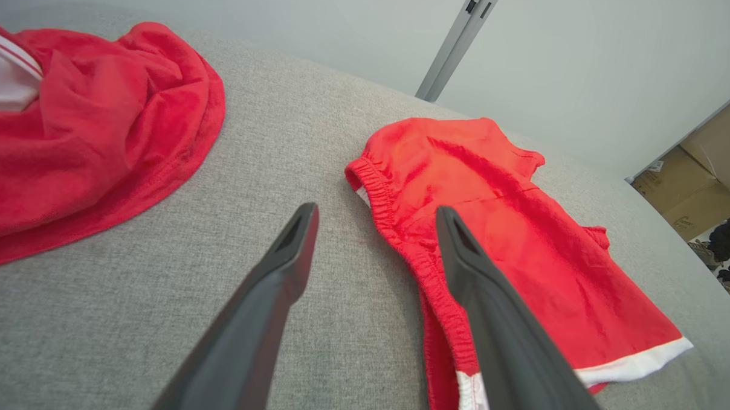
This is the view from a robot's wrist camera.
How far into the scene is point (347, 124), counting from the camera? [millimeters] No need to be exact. 292 millimetres.
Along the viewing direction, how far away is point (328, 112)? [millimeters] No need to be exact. 294 millimetres.
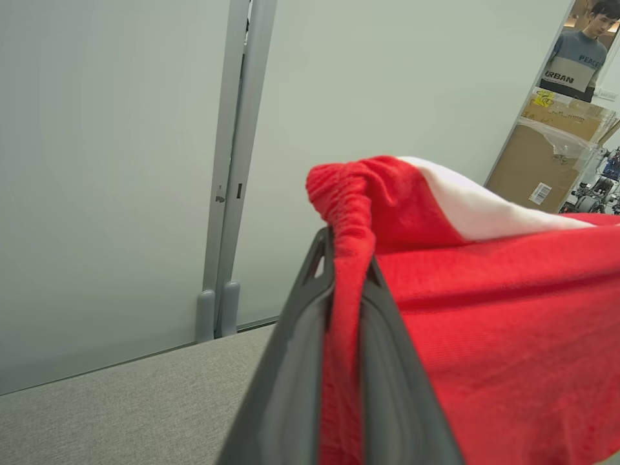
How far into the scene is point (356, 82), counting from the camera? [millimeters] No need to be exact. 631 millimetres.
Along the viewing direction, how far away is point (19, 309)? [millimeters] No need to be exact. 507 millimetres.
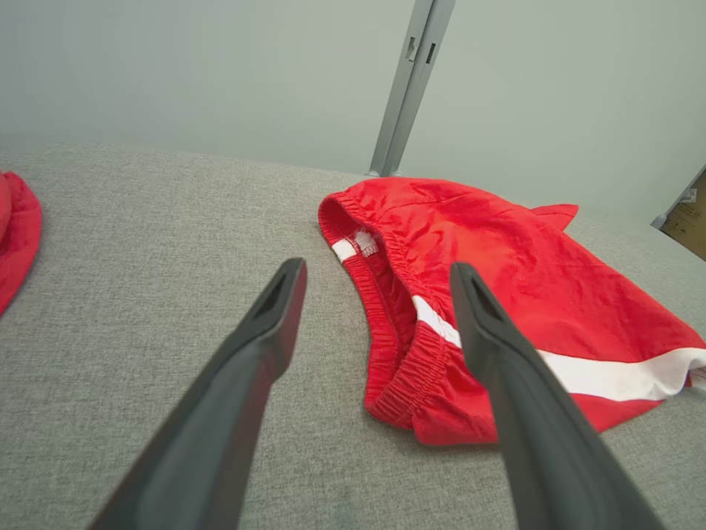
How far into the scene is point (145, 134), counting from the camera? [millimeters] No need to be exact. 557 millimetres.
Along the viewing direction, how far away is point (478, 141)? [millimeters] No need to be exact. 733 millimetres.
